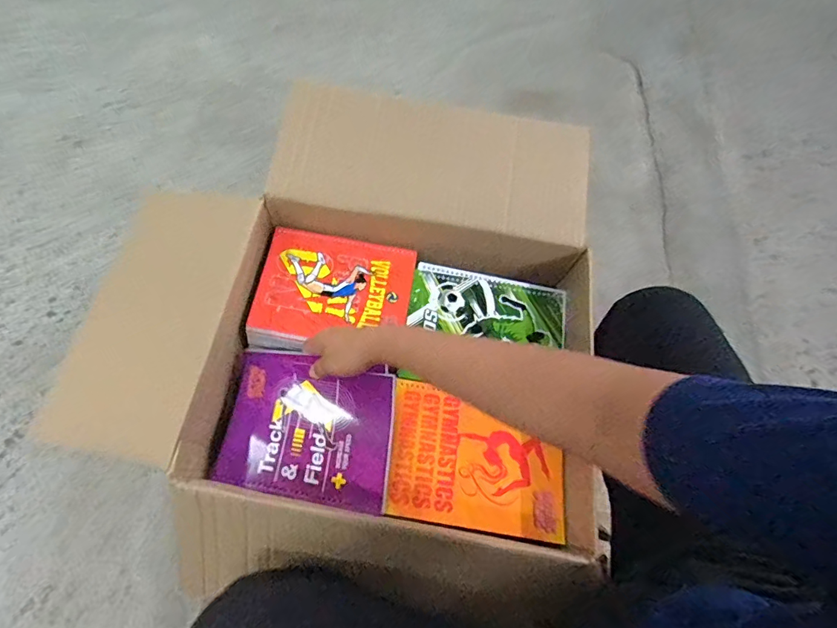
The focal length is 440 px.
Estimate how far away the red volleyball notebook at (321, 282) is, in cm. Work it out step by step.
Edge pixels: (254, 291), (411, 291)
Physical span ~ 20.7 cm
Apparent span = 411 - 254 = 157 px
Distance from the camera = focal length * physical span / apparent span = 440 * 20.7 / 157 = 58.0 cm
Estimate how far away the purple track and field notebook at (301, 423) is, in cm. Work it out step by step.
Edge pixels: (230, 412), (389, 447)
Physical span ~ 18.8 cm
Apparent span = sqrt((389 - 230)**2 + (447 - 412)**2) = 163 px
Distance from the camera = focal length * physical span / apparent span = 440 * 18.8 / 163 = 50.7 cm
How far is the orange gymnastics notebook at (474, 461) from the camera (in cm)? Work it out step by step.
Edge pixels: (390, 447), (564, 478)
Physical span ~ 19.8 cm
Apparent span = sqrt((564 - 390)**2 + (478 - 447)**2) = 177 px
Distance from the camera = focal length * physical span / apparent span = 440 * 19.8 / 177 = 49.2 cm
